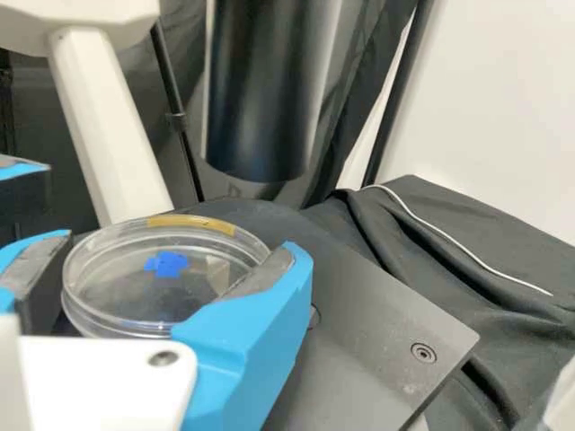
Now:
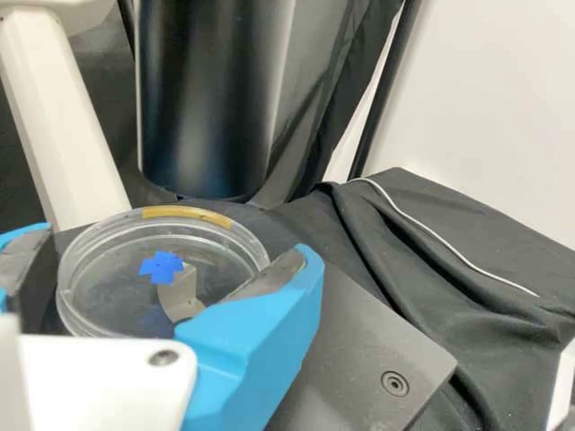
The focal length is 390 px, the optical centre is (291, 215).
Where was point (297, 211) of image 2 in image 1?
[313, 216]
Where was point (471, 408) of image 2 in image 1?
[491, 400]
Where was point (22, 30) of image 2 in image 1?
[78, 47]
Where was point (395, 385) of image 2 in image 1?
[424, 355]
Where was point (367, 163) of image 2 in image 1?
[380, 171]
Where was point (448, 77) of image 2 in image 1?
[458, 86]
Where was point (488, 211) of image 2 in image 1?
[501, 215]
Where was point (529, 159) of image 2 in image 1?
[541, 164]
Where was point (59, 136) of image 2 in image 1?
[112, 142]
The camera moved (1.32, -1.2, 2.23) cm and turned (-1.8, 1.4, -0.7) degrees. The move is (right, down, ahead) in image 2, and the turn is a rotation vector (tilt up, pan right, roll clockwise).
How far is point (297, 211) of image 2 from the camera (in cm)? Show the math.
Match in image 1: (313, 216)
Lens distortion: small
Corrected for the turn = (313, 216) rotated by (1.8, -1.4, 0.7) degrees = (304, 204)
Parallax in x = 304 - 297 = 7 px, too small to triangulate
Depth: about 65.0 cm
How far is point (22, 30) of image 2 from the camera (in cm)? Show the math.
Match in image 1: (78, 47)
Lens distortion: small
Corrected for the turn = (78, 47) rotated by (1.8, -1.4, 0.7) degrees = (64, 27)
Parallax in x = 64 - 22 = 42 px
Pixels from centre = 64 - 291 = -227 px
Depth = (focal length * move right - pixels from centre * move ahead) / parallax = (390 * 1.32 - (-227) * 2.23) / 42 = (514.8 - (-506.21)) / 42 = 1021.01 / 42 = 24.3 cm
